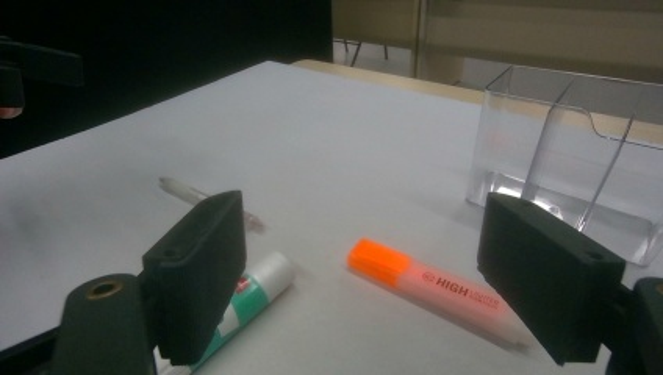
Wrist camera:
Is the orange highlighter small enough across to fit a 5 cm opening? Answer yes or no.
Yes
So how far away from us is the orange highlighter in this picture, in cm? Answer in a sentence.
I'd say 21.4 cm.
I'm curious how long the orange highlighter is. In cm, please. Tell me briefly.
Somewhere around 11.4 cm.
